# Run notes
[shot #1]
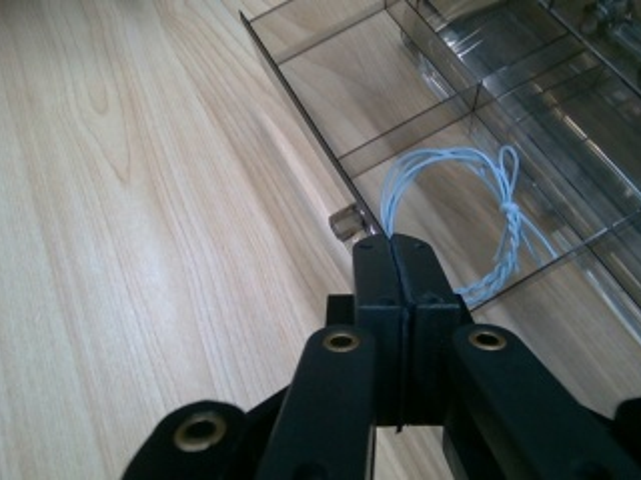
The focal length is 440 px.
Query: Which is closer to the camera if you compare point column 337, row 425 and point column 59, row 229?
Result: point column 337, row 425
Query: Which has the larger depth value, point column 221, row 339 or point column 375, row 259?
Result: point column 221, row 339
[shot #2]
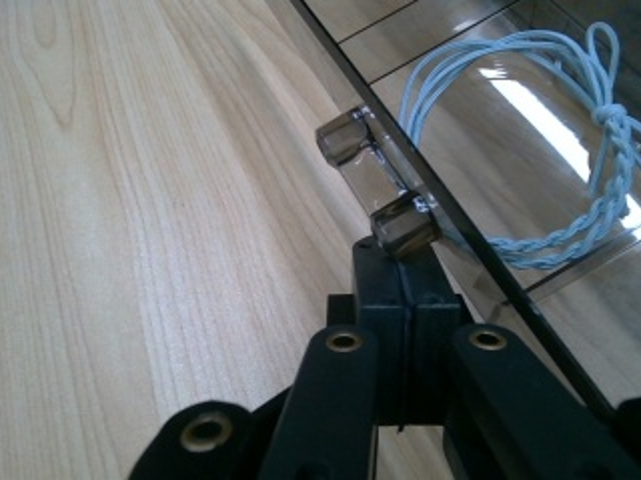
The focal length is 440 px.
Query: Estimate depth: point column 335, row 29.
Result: 17.1 cm
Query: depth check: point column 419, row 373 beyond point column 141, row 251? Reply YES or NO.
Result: NO
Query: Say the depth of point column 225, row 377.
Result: 11.7 cm
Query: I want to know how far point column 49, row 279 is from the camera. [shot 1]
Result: 19.8 cm
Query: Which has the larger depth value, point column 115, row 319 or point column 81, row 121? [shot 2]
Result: point column 81, row 121
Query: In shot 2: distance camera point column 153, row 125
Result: 16.1 cm
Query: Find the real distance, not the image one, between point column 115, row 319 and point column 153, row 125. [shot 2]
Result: 7.2 cm
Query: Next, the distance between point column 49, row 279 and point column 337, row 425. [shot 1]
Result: 18.8 cm
